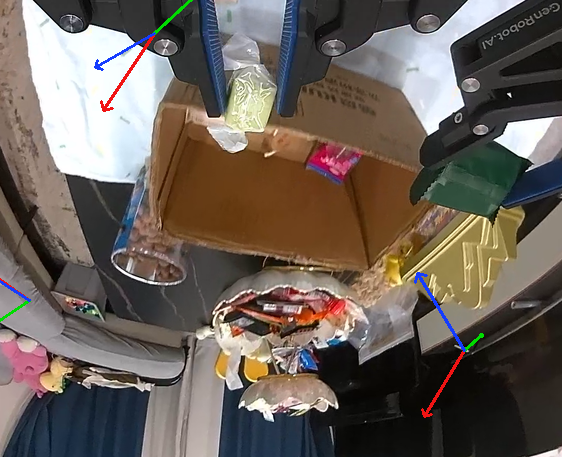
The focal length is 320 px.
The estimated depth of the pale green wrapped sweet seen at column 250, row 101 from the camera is 113 mm.
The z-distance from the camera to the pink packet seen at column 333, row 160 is 352 mm.
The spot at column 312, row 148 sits 380 mm from the camera.
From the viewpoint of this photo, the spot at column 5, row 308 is 1051 mm away.
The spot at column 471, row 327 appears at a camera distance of 1292 mm.
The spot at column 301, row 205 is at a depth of 360 mm.
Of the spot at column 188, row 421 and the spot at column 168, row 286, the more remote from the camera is the spot at column 188, row 421.
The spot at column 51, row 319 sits 1268 mm from the camera.
